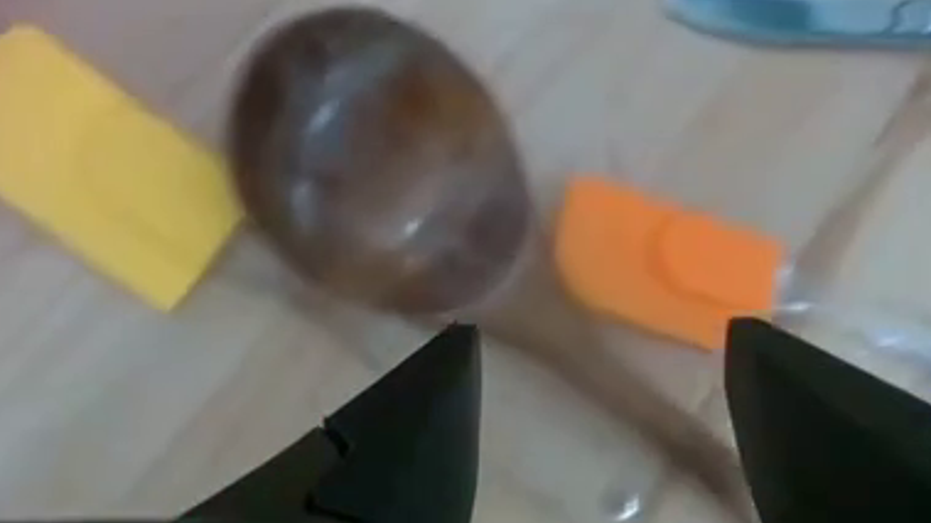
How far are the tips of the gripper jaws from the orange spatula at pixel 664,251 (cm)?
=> 9.2 centimeters
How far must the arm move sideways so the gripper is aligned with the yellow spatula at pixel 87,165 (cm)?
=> 10.1 centimeters to the left
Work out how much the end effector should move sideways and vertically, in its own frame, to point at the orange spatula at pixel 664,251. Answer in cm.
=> 2.5 centimeters to the right and 2.2 centimeters down
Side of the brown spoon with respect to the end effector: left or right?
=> Left
